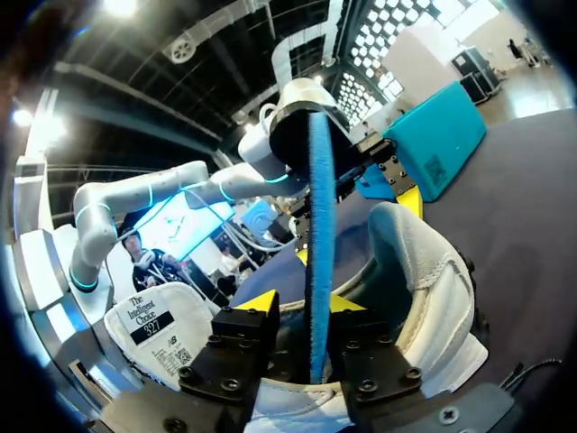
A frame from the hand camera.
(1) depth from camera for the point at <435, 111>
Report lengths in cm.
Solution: The point at <435, 111> appears at a camera distance of 23.9 cm.
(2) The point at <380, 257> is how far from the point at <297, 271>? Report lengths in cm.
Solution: The 3D distance between the point at <297, 271> and the point at <380, 257> comes to 40.9 cm.
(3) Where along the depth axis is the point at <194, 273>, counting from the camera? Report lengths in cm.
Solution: The camera depth at the point at <194, 273> is 266.8 cm.
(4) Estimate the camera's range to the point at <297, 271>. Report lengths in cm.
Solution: The camera depth at the point at <297, 271> is 49.2 cm.
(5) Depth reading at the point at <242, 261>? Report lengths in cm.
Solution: The camera is separated from the point at <242, 261> by 391.2 cm.
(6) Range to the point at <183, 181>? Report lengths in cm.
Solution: The distance between the camera and the point at <183, 181> comes out to 51.3 cm.
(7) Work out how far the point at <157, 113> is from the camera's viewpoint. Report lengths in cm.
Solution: The camera is separated from the point at <157, 113> by 346.2 cm.
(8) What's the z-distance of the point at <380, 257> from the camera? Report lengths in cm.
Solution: The point at <380, 257> has a depth from the camera of 10.2 cm.
